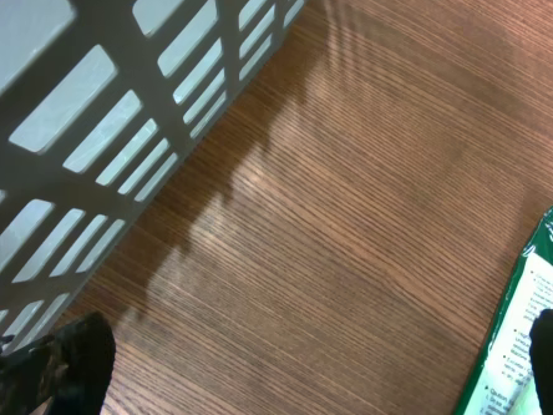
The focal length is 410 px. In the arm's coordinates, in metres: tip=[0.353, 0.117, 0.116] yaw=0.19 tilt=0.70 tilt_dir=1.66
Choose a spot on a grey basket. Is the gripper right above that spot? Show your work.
Grey basket: pixel (59, 130)
Going straight down, the gripper lands at: (302, 309)
Gap right in the picture ≈ -0.060 m
Gap up in the picture ≈ 0.044 m
Picture right, in the arm's axes = (cos(yaw), sin(yaw)) = (cos(0.19), sin(0.19)) = (0.982, 0.189)
Picture up, in the arm's axes = (-sin(yaw), cos(yaw)) = (-0.189, 0.982)
Move = gap right * picture right + gap up * picture up = -0.060 * (0.982, 0.189) + 0.044 * (-0.189, 0.982) = (-0.067, 0.032) m
Goal = tip + move = (0.353, 0.117) + (-0.067, 0.032) = (0.286, 0.149) m
Distance to move = sqrt((-0.067)^2 + 0.032^2) = 0.074 m
Lined up (within 0.02 m)? 0.074 >= 0.02, so no
